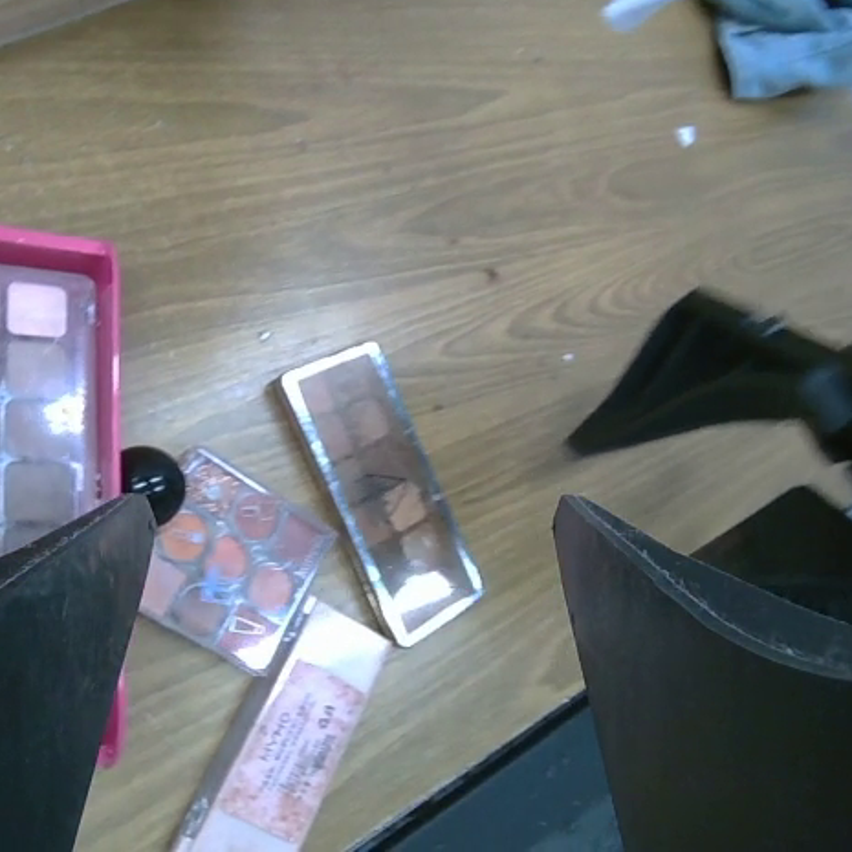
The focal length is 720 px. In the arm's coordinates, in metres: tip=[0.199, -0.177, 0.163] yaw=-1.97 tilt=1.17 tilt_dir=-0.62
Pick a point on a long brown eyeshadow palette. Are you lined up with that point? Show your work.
Long brown eyeshadow palette: pixel (416, 567)
Going straight down, the gripper lands at: (186, 551)
Gap right in the image: about 0.102 m
Gap up in the image: about -0.003 m
Image right, in the arm's axes = (cos(yaw), sin(yaw)) = (cos(-1.97), sin(-1.97)) = (-0.389, -0.921)
Image up, in the arm's axes = (-sin(yaw), cos(yaw)) = (0.921, -0.389)
Move = gap right * image right + gap up * image up = 0.102 * (-0.389, -0.921) + (-0.003) * (0.921, -0.389) = (-0.042, -0.093) m
Target = tip + move = (0.199, -0.177) + (-0.042, -0.093) = (0.157, -0.270) m
Distance to move = sqrt((-0.042)^2 + (-0.093)^2) = 0.102 m
Lined up (within 0.02 m)? 0.102 >= 0.02, so no
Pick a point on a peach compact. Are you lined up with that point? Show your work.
Peach compact: pixel (237, 557)
Going straight down, the gripper lands at: (186, 551)
Gap right in the image: about 0.020 m
Gap up in the image: about -0.002 m
Image right, in the arm's axes = (cos(yaw), sin(yaw)) = (cos(-1.97), sin(-1.97)) = (-0.389, -0.921)
Image up, in the arm's axes = (-sin(yaw), cos(yaw)) = (0.921, -0.389)
Move = gap right * image right + gap up * image up = 0.020 * (-0.389, -0.921) + (-0.002) * (0.921, -0.389) = (-0.010, -0.018) m
Target = tip + move = (0.199, -0.177) + (-0.010, -0.018) = (0.189, -0.195) m
Distance to move = sqrt((-0.010)^2 + (-0.018)^2) = 0.021 m
Lined up (within 0.02 m)? 0.021 >= 0.02, so no
